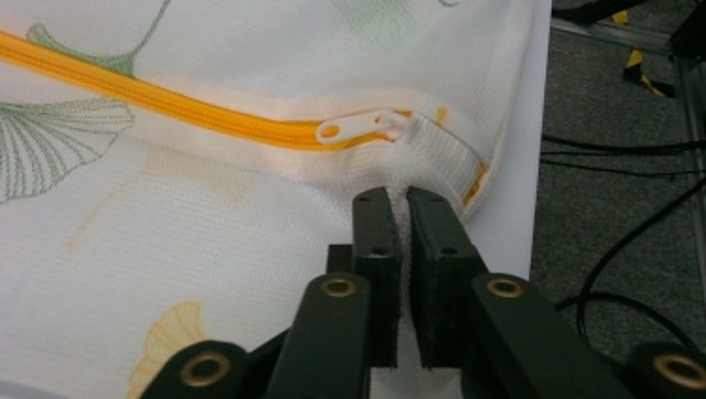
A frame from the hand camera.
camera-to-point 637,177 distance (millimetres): 960
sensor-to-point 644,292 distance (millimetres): 830
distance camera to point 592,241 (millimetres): 872
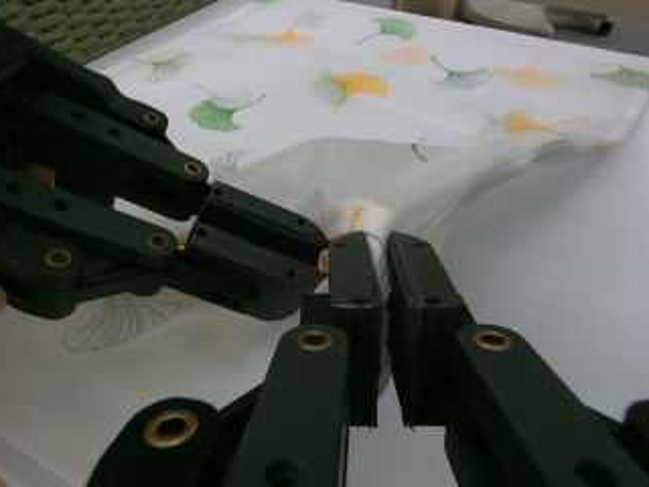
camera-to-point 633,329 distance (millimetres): 197
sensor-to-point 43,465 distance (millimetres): 172
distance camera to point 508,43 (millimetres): 403
